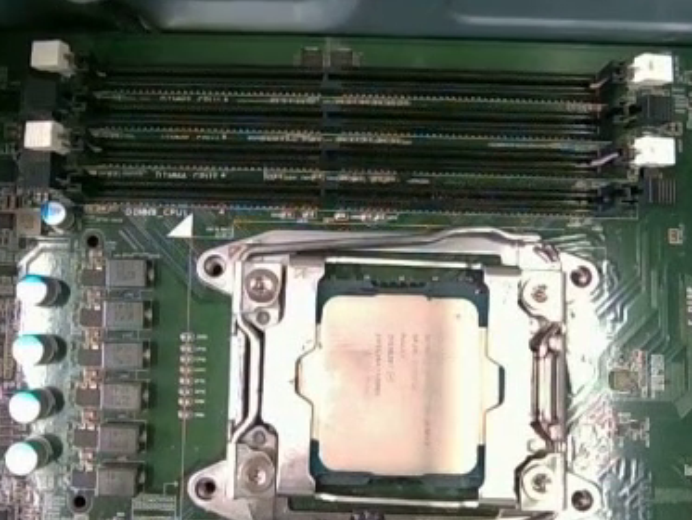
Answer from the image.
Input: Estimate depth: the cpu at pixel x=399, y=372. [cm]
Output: 18.2 cm.
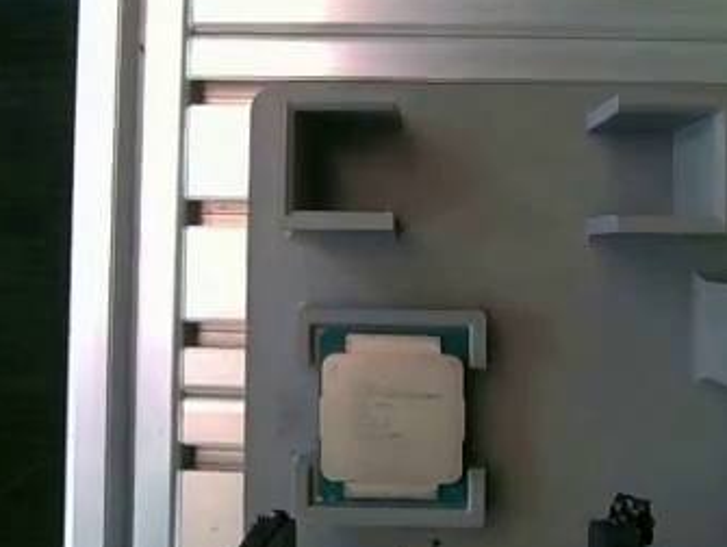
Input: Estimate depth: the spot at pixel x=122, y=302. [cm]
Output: 28.9 cm.
